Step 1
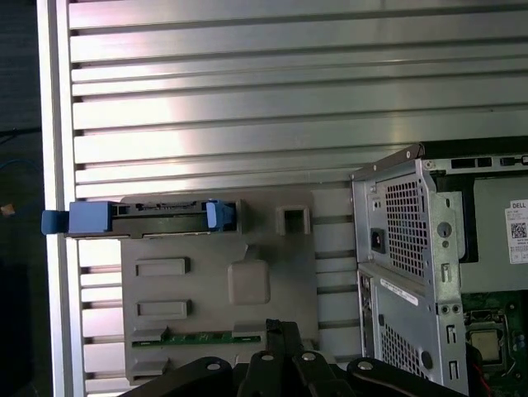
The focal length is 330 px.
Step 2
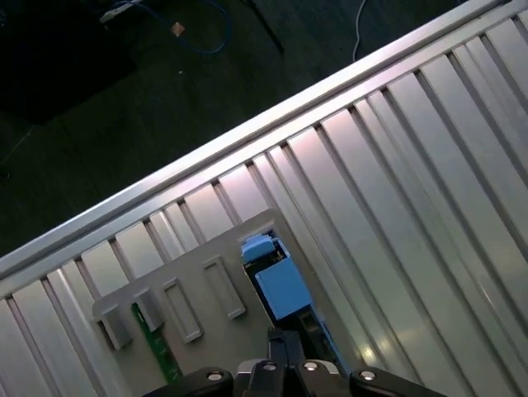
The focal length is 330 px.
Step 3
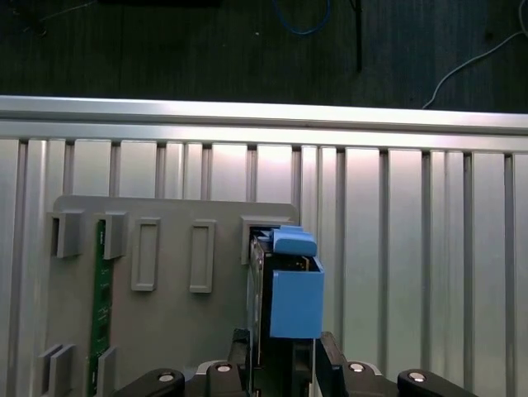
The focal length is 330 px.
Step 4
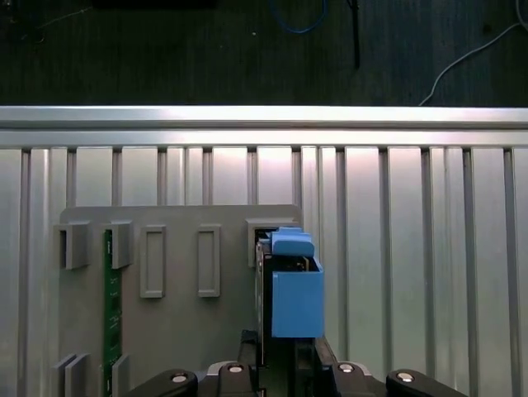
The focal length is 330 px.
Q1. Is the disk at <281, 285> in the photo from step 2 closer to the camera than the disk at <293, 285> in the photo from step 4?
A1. no

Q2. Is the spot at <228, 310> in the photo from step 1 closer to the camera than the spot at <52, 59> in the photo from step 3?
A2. yes

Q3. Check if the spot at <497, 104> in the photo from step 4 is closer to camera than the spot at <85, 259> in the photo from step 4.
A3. no

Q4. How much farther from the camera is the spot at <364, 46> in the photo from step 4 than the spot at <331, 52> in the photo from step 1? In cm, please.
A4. 76.9 centimeters

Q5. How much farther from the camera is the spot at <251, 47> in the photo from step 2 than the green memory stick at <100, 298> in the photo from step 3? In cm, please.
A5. 93.6 centimeters

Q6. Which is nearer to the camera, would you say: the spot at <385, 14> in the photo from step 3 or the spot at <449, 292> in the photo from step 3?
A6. the spot at <449, 292> in the photo from step 3

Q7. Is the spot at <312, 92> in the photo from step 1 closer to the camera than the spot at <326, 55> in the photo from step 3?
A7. yes

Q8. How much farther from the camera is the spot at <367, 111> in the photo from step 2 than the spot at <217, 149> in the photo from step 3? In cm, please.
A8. 4.8 centimeters

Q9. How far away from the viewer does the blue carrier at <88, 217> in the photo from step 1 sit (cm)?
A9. around 21.4 centimeters

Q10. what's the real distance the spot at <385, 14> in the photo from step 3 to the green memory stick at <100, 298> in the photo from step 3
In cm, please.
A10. around 130.8 centimeters

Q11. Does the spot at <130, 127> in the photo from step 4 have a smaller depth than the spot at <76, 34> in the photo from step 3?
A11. yes

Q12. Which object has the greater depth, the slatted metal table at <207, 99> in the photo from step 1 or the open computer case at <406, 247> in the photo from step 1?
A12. the slatted metal table

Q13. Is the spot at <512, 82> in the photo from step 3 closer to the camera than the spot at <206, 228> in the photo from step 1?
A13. no

